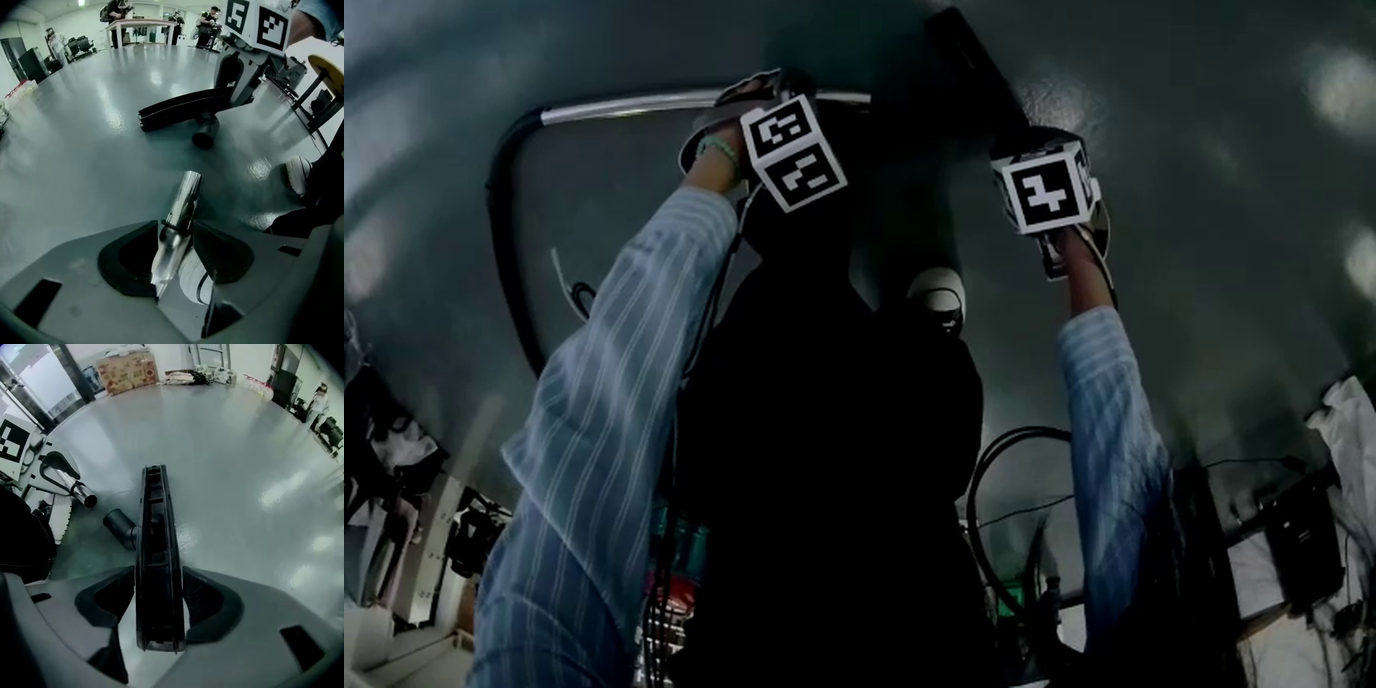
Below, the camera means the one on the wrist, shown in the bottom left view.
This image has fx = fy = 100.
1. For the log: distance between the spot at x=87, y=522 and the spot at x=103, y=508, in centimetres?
Somewhere around 5.4 centimetres.
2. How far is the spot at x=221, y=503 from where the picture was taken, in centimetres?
20.3 centimetres.
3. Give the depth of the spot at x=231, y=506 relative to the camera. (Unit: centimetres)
Around 20.0 centimetres.
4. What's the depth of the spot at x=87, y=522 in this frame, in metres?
It's 0.196 metres away.
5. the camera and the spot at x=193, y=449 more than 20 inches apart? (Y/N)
N
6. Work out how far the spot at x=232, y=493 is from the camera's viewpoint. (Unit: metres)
0.209 metres.
